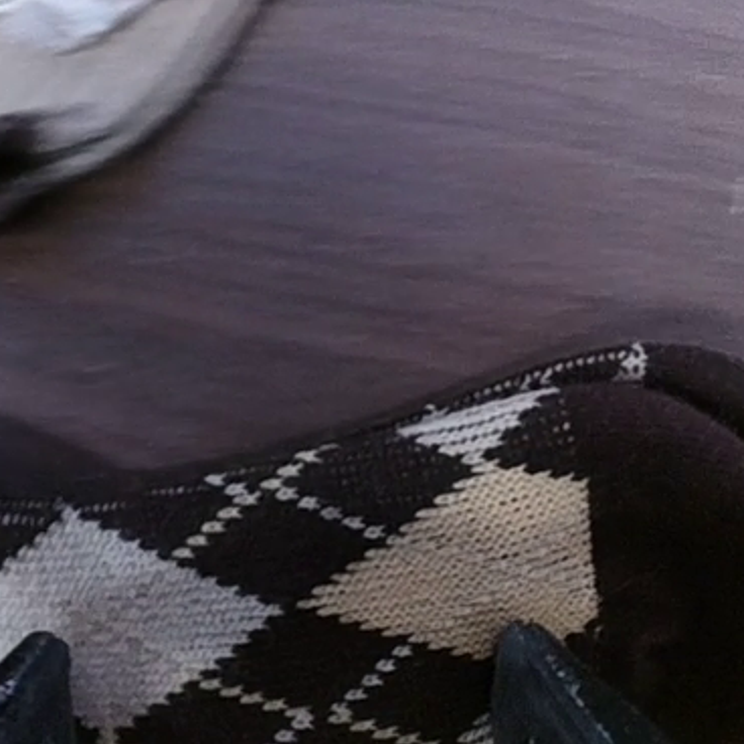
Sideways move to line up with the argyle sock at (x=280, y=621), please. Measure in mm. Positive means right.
-1
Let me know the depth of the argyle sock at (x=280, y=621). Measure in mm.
94
